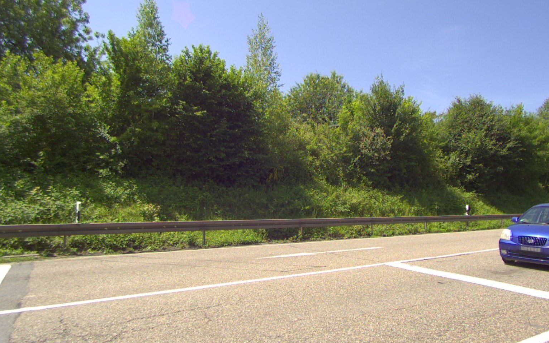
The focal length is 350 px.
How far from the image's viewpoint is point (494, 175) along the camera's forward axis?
29.5m

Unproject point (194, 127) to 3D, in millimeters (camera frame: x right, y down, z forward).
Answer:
(-3409, -1782, 14939)

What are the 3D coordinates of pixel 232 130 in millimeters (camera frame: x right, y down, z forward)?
(-1827, -1695, 15514)

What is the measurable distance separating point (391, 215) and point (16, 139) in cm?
1537

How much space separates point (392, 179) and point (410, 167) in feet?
4.71

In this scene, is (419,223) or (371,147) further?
(371,147)

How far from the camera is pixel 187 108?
47.0 feet

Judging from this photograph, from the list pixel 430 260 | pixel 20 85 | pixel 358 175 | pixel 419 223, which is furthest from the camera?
pixel 358 175

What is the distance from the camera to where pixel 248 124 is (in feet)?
51.7

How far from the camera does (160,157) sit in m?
14.8

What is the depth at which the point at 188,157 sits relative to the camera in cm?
1580

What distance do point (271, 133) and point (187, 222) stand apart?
31.0 ft

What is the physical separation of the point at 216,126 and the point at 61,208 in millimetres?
6467

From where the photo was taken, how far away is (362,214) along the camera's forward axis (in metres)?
17.8

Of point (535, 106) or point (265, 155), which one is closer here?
point (265, 155)

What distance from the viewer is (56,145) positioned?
42.2 ft

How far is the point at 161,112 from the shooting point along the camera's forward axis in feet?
49.3

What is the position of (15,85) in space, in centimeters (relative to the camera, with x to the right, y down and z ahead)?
(-1007, -319, 1355)

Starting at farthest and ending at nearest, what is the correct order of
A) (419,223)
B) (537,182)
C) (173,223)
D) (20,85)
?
(537,182)
(419,223)
(20,85)
(173,223)

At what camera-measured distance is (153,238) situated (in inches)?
439

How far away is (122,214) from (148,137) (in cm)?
358

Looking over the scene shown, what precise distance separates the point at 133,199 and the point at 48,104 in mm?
4297

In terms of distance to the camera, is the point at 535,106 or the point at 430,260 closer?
the point at 430,260
